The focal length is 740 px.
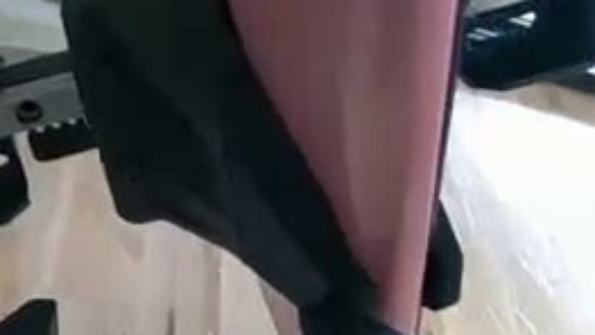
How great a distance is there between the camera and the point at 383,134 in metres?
0.103

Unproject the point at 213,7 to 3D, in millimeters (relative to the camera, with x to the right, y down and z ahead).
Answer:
(-16, -29, 134)

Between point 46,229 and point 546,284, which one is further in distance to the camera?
point 546,284

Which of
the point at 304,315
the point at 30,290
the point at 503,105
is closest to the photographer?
the point at 304,315

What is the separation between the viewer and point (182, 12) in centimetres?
13.4

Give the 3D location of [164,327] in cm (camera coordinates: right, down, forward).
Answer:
(-6.6, 7.9, 35.3)

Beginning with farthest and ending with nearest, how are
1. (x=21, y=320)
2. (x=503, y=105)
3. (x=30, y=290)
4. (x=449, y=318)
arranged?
(x=503, y=105) → (x=449, y=318) → (x=30, y=290) → (x=21, y=320)

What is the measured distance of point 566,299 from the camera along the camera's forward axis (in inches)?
19.54

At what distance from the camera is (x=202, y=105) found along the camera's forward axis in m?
0.129

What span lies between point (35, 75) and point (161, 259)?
0.780 feet

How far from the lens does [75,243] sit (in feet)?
1.208

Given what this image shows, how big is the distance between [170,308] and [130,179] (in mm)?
222

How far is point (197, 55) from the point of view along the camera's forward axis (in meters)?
0.132

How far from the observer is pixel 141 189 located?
0.509 feet

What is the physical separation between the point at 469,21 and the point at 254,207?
0.330 feet

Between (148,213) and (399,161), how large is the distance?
0.235 ft

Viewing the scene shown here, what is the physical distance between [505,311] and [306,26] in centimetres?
39.0

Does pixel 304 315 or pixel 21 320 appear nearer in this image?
pixel 21 320

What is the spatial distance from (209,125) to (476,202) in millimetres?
430

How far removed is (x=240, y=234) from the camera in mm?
129

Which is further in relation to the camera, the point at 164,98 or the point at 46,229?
the point at 46,229

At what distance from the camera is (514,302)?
47.5cm

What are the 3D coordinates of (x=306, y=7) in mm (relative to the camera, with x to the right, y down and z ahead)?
(1, -22, 107)
